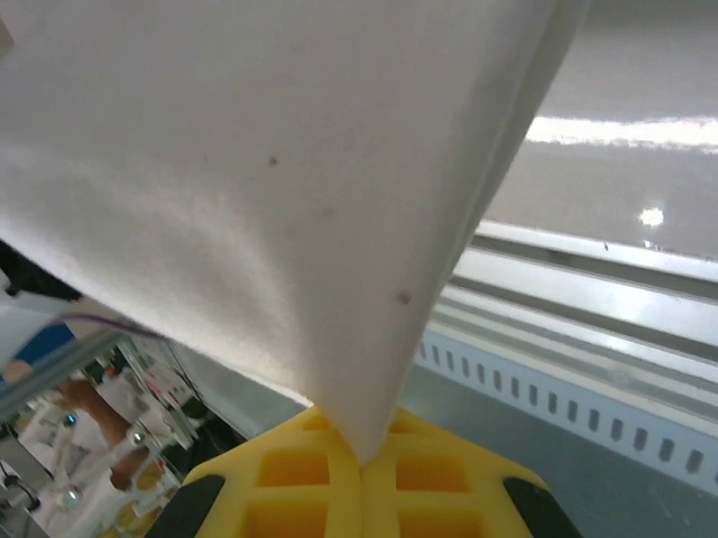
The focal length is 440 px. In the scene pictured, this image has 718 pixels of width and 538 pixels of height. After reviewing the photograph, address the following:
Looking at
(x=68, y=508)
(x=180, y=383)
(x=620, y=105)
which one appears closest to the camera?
(x=620, y=105)

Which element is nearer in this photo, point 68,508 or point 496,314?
point 496,314

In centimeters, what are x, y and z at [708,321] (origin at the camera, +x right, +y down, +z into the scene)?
(13.5, 2.0, 16.8)

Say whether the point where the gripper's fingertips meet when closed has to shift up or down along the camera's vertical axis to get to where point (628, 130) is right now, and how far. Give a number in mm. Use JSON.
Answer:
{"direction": "up", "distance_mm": 81}

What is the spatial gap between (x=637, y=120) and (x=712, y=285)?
6.8cm

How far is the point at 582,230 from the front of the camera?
18.2cm

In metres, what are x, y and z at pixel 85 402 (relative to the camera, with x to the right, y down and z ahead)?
(-0.752, 0.372, 1.211)

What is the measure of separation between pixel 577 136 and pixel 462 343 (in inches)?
5.75

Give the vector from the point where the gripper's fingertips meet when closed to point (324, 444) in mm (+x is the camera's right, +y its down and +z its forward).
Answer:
(-7, -5, -22)

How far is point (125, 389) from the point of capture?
50.72 inches

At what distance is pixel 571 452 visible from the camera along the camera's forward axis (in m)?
0.261

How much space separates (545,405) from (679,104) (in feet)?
0.571

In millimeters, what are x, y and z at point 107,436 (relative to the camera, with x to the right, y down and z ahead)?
(-721, 484, 1261)

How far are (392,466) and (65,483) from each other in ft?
4.893

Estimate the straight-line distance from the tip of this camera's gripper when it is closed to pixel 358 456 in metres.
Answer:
0.027

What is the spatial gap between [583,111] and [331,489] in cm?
15.5

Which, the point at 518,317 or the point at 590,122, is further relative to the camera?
the point at 518,317

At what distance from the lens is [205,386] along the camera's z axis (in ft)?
2.909

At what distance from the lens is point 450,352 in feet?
0.938

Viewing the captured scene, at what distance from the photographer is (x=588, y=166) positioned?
166mm

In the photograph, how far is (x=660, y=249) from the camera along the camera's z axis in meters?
0.165

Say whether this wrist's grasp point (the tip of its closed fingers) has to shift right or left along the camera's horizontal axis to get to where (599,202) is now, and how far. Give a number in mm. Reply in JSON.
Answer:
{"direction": "right", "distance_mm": 93}

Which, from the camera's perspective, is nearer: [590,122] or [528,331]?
[590,122]

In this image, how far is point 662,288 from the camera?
173 millimetres

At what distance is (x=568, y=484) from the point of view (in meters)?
0.280

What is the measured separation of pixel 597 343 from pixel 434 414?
0.165m

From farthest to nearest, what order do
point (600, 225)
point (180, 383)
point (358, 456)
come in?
point (180, 383) → point (600, 225) → point (358, 456)
